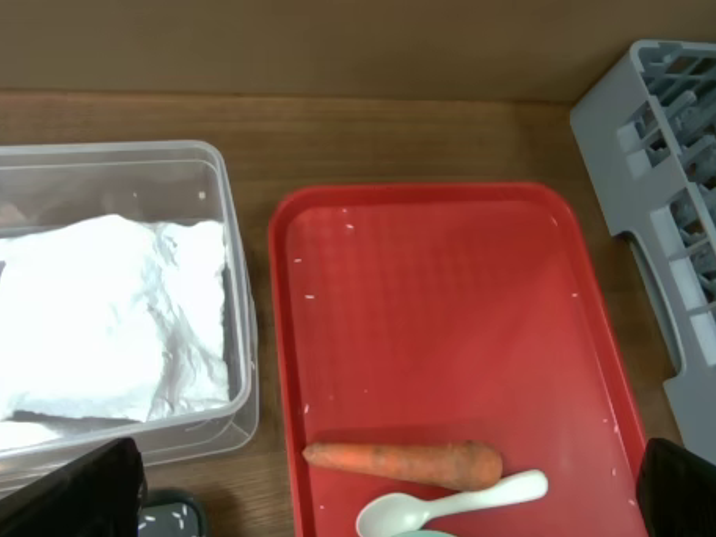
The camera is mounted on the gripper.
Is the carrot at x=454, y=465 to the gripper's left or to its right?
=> right
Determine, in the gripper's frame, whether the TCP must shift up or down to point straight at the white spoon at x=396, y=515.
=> down
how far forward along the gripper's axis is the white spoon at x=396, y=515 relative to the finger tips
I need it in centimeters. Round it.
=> 19
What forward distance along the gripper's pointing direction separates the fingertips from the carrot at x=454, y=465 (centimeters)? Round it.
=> 20
